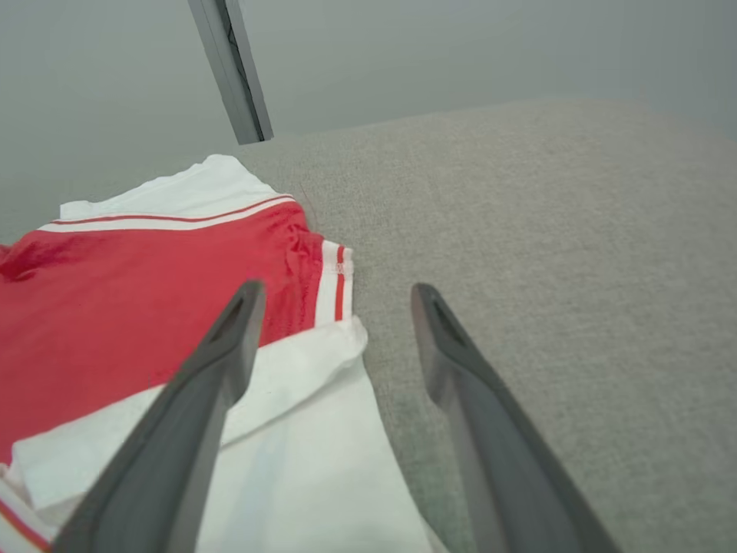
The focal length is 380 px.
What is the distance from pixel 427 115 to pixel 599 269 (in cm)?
22.4

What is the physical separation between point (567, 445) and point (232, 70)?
626mm

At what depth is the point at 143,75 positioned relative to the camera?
53.3 cm

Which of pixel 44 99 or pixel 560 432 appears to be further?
pixel 44 99

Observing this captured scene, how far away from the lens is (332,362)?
144 millimetres

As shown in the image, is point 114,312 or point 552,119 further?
point 552,119

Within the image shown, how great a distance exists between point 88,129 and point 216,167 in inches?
18.22

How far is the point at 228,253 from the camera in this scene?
20.0 centimetres

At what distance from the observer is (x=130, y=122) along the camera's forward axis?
1.879 ft

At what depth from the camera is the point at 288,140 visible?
13.16 inches

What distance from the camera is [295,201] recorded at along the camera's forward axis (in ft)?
0.743

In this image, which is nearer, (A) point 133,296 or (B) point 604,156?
(A) point 133,296

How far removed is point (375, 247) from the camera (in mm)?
203

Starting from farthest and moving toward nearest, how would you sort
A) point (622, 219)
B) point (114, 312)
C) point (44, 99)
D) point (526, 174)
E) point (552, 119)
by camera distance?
point (44, 99)
point (552, 119)
point (526, 174)
point (622, 219)
point (114, 312)

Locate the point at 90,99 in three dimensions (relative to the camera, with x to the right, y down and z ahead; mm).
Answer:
(-436, -278, 543)

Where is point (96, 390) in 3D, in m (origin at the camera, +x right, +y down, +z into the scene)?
(-0.115, 0.048, 0.149)

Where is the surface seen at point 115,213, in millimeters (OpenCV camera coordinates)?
(-171, -43, 239)

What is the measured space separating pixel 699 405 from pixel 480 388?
114 millimetres

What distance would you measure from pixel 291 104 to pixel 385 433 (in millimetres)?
586

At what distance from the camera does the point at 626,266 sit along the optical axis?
0.600 ft

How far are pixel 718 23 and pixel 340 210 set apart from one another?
0.732m

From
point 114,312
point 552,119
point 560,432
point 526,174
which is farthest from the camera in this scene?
point 552,119

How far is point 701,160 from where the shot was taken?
0.247 m
